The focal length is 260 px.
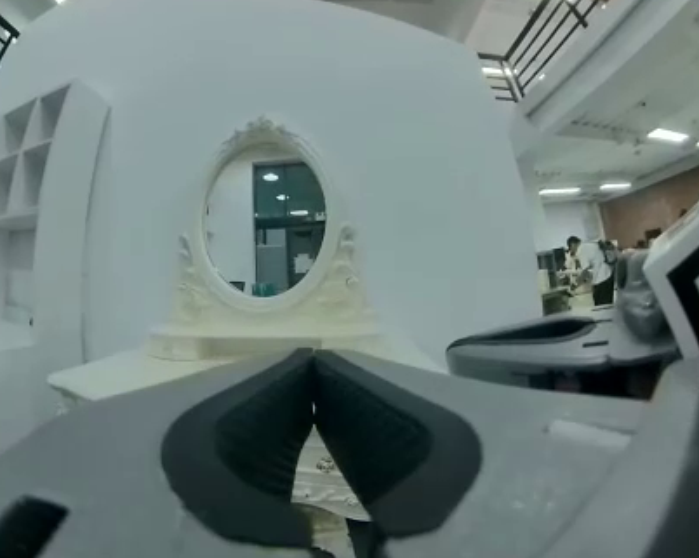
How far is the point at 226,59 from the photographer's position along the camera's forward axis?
84.8cm

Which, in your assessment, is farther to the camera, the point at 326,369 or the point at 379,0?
the point at 379,0

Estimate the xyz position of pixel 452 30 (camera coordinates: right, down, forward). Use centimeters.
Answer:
(209.1, -433.9, 335.7)

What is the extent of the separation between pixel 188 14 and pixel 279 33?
648 millimetres

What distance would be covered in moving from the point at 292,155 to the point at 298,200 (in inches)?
6.93

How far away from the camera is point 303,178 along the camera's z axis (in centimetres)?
90.0

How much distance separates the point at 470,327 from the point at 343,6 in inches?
63.36

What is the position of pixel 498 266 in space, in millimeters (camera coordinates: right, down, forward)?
(557, -29, 945)

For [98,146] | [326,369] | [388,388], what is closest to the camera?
[388,388]

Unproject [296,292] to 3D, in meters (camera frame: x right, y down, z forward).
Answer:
(-0.171, 0.048, 0.852)

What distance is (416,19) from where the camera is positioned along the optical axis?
3.545 meters

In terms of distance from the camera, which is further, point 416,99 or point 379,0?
point 379,0

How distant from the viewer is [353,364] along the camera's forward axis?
104 mm

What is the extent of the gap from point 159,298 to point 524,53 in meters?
4.481

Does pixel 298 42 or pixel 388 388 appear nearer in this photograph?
pixel 388 388

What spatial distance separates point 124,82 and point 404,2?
18.719 ft

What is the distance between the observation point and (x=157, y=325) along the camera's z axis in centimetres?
84.6

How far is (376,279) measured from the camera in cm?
90.2

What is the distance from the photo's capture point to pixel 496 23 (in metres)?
2.959

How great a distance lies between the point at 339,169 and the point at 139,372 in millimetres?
910

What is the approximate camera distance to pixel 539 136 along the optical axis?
2683mm

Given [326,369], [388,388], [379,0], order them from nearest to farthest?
1. [388,388]
2. [326,369]
3. [379,0]

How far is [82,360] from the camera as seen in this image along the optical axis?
0.805 metres
